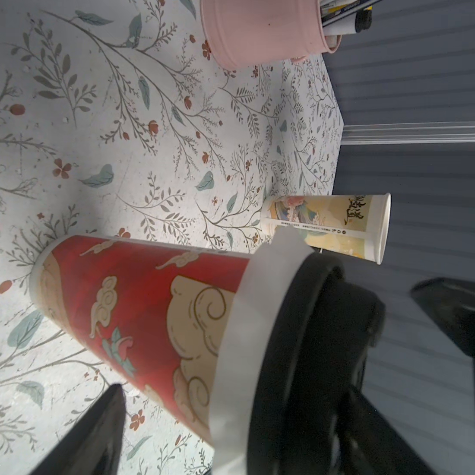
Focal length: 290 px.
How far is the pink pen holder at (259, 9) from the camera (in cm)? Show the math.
True size ≈ 11.2 cm
Edge pixels: (202, 23), (319, 8)
Apparent size = √((319 - 202)² + (23 - 8)²) = 118 px
Depth = focal length × true size / apparent size = 290 × 11.2 / 118 = 27.5 cm
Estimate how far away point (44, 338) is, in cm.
19.6
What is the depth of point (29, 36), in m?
0.167
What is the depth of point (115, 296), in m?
0.132
